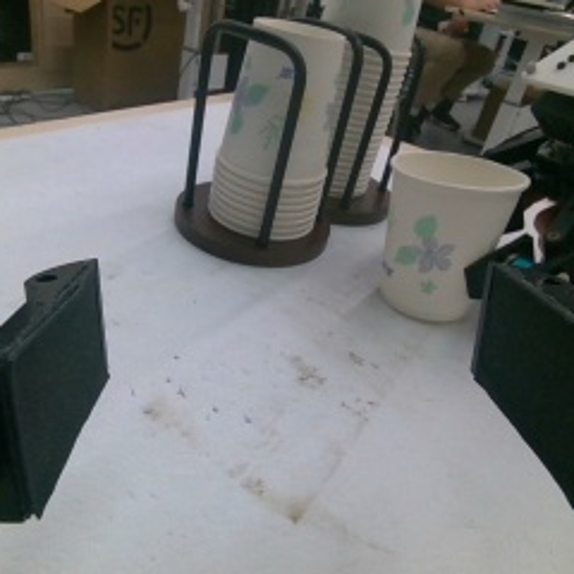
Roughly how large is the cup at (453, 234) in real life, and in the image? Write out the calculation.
True span ≈ 9.9 cm
Opposite edges: (445, 320), (462, 155)
Span in the image = √((462 − 445)² + (320 − 155)²) = 166 px
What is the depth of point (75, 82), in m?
2.733
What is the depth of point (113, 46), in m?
2.442
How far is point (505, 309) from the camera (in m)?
0.098
